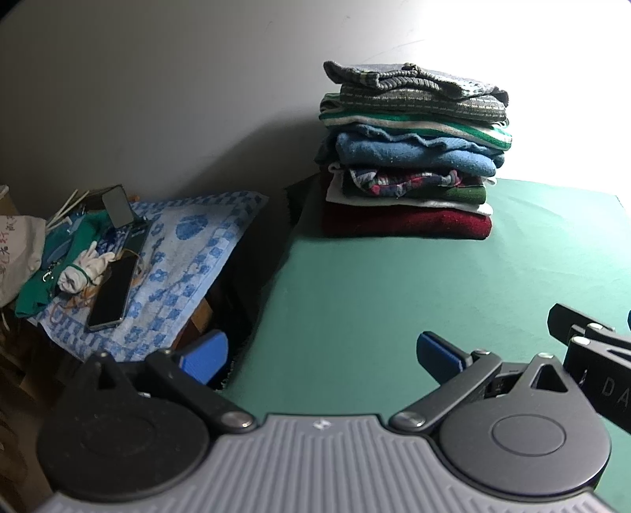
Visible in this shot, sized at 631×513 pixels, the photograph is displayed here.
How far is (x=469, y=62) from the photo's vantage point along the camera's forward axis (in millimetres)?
417

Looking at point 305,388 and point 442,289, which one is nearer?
point 305,388

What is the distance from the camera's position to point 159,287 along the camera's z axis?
41.2cm

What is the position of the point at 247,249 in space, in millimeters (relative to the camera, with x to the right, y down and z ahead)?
(-209, -35, 782)

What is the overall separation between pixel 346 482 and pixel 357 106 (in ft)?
1.237

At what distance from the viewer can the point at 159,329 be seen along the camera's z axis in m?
0.352

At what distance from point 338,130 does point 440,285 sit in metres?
0.241

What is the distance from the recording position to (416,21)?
0.384 m

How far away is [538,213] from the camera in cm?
45.4

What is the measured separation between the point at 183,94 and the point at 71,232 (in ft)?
1.429

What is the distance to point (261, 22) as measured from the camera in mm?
411

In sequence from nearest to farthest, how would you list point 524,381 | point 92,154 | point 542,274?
point 524,381 < point 542,274 < point 92,154

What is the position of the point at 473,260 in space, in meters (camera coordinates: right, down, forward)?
(0.211, -0.003, 0.380)

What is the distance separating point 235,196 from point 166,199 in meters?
0.269

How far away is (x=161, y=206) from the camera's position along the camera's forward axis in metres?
0.613

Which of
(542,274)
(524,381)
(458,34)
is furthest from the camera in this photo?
(458,34)

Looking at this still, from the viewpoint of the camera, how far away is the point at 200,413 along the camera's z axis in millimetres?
63

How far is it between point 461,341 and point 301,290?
0.661 ft

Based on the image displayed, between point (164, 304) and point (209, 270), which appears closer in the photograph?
point (164, 304)

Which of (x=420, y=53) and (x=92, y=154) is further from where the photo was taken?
(x=92, y=154)

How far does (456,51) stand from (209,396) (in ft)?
2.023

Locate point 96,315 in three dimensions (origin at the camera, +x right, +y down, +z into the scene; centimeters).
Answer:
(-36.8, 8.6, 36.6)

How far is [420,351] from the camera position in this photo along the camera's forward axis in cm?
13.2
